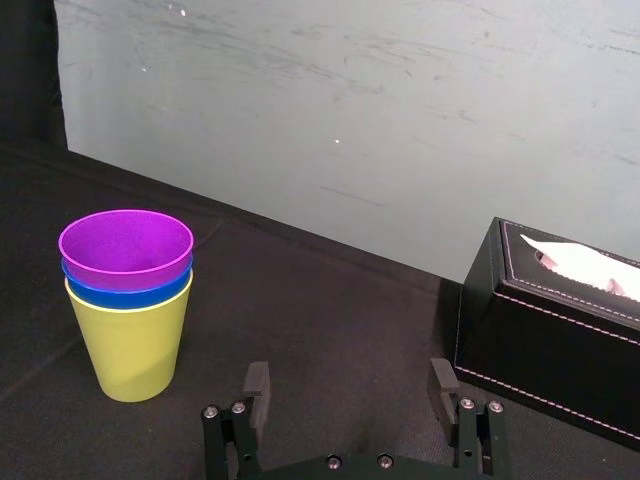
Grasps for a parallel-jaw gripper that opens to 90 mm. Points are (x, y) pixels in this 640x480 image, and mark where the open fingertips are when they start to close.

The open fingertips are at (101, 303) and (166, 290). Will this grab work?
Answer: No

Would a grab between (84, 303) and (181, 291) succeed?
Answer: No

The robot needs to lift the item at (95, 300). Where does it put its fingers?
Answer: [[40, 290], [210, 276]]

